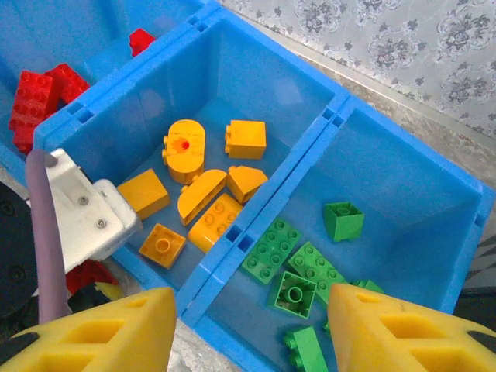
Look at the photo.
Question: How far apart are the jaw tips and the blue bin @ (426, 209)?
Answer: ~281 mm

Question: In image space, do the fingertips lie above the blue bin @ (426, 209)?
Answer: no

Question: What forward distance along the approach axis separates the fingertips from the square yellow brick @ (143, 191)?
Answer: ~192 mm

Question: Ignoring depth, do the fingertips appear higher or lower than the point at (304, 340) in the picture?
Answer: higher

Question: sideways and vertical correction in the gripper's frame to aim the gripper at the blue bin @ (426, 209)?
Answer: right: 182 mm; down: 81 mm

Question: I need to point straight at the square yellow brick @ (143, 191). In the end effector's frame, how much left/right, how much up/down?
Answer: left: 102 mm; down: 57 mm

